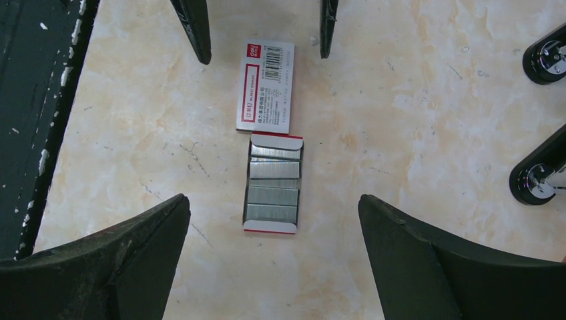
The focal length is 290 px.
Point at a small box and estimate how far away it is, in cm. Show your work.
Position in the image: (265, 73)
Opposite edges: (262, 131), (269, 41)
Apparent size = √((269 − 262)² + (131 − 41)²) = 90 px
Real size ≈ 6.7 cm
Depth = focal length × real size ÷ apparent size = 290 × 6.7 ÷ 90 = 21.6 cm
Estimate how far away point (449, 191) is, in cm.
23.3
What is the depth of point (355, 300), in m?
0.221
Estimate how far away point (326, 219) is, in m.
0.222
